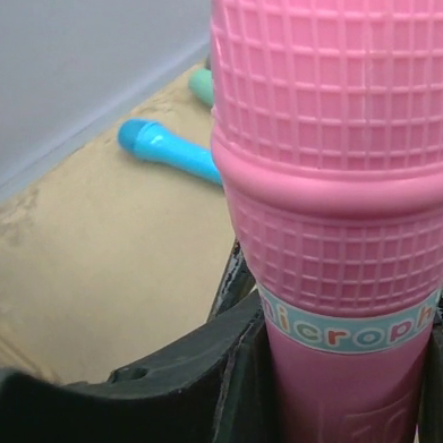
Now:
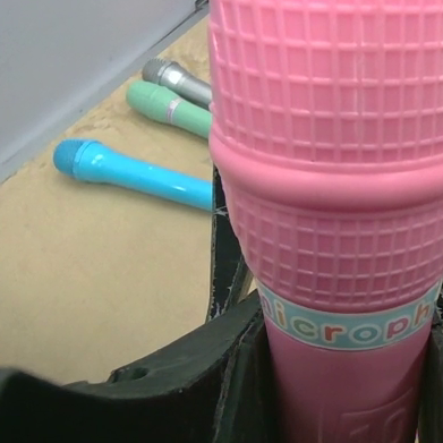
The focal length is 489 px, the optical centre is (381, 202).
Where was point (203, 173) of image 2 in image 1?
hidden
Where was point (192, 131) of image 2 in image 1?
hidden
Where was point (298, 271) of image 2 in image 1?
moved
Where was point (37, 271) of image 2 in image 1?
[93, 239]
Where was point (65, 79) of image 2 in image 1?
[135, 62]
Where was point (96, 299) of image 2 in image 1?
[143, 272]
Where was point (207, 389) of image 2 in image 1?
on the gripper
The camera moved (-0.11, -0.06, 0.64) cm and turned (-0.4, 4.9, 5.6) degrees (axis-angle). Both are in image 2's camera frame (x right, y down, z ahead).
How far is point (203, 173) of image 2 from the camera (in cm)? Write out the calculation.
In image 1: hidden, so can't triangulate
Estimated depth ~ 60.2 cm
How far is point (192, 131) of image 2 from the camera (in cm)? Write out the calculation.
In image 1: hidden, so can't triangulate
Estimated depth ~ 62.5 cm
